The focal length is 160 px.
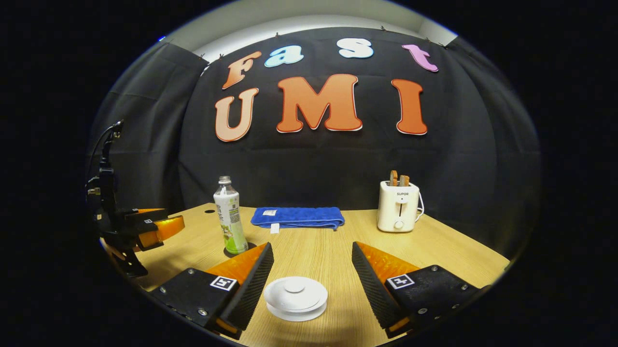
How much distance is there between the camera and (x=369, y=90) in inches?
23.04

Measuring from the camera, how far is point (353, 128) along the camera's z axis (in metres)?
0.628

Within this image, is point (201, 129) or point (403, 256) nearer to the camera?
point (403, 256)

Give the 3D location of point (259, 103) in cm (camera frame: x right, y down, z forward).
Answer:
(-27.4, -45.6, 71.8)

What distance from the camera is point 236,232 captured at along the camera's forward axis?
30.4 cm

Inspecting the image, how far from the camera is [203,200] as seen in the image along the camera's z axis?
2.881ft

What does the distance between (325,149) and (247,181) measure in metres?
0.444

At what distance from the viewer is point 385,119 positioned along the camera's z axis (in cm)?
59.6

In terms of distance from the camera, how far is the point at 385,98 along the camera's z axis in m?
0.577

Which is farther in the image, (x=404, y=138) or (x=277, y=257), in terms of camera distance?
(x=404, y=138)

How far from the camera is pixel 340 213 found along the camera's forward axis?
0.614 metres

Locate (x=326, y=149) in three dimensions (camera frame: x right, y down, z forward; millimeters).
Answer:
(74, -139, 670)

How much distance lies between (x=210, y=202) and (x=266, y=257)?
966mm

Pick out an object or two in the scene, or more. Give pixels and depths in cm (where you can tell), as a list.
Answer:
- wooden table (434, 260)
- lidded teacup (295, 296)
- bottle (230, 222): 29.3 cm
- white toaster (400, 206): 41.2 cm
- folded blue towel (296, 216): 58.8 cm

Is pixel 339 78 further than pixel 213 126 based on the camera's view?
No

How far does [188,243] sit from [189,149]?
2.907 feet

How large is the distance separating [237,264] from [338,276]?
0.243m

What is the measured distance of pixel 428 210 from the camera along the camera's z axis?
599 mm
